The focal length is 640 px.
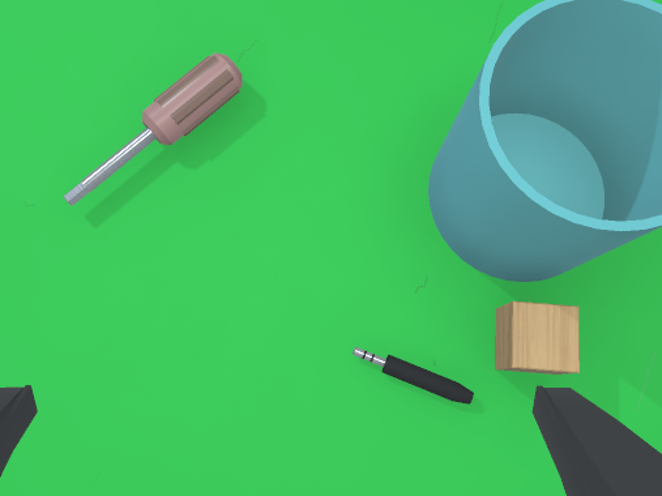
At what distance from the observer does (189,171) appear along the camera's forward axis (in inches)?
11.17

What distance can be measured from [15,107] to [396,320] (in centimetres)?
19.7

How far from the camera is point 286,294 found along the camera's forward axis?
0.895ft

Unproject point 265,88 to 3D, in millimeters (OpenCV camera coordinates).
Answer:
(-30, -74, 293)

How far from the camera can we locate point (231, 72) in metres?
0.28

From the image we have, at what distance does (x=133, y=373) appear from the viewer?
0.867 feet

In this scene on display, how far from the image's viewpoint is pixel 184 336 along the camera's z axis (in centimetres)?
26.8

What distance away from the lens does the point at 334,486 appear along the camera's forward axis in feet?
0.84

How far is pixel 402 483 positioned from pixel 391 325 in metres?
0.06

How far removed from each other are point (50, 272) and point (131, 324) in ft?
0.14

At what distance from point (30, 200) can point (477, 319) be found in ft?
0.66

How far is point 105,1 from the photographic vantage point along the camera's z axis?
301 mm

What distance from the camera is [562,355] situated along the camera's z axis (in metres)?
0.24

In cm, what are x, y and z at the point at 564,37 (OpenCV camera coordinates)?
(8.2, -7.4, 22.6)

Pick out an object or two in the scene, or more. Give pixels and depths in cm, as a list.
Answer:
- screwdriver (173,115): 26.9 cm
- block (537,338): 24.6 cm
- mug (583,136): 28.3 cm
- plug (419,376): 25.9 cm
